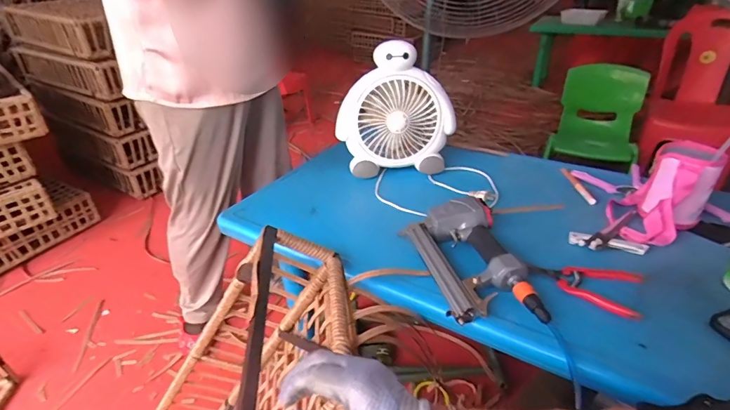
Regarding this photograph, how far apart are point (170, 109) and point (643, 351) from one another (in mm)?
848

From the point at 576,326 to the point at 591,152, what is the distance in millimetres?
1242

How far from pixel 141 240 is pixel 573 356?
1514mm

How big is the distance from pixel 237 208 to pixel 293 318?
26.6cm

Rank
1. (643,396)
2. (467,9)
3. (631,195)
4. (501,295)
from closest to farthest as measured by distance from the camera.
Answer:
(643,396) → (501,295) → (631,195) → (467,9)

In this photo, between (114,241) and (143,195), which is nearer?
(114,241)

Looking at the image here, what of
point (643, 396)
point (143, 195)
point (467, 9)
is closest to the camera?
point (643, 396)

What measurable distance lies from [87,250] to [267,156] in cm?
99.7

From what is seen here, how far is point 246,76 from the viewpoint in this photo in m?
0.83

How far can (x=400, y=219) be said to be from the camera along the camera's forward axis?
31.52 inches

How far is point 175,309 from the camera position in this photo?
1.25 metres

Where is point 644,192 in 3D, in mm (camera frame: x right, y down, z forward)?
(543, -25, 780)

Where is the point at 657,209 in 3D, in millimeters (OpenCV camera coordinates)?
(494, 8, 678)

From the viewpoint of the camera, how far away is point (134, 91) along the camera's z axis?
781 millimetres

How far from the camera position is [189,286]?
1.06 m

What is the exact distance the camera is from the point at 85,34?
1440 millimetres

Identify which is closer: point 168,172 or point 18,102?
point 168,172

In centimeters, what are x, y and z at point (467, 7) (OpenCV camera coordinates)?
(32.8, -63.5, 128.8)

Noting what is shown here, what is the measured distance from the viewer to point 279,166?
3.383 feet

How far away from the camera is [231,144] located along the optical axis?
34.43 inches

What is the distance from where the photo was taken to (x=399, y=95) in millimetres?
869

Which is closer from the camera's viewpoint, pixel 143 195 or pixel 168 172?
pixel 168 172

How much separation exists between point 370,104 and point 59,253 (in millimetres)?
1373
